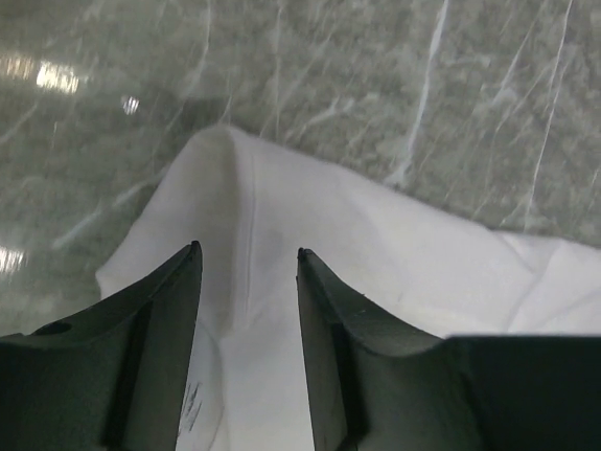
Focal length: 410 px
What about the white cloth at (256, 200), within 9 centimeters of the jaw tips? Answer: Yes
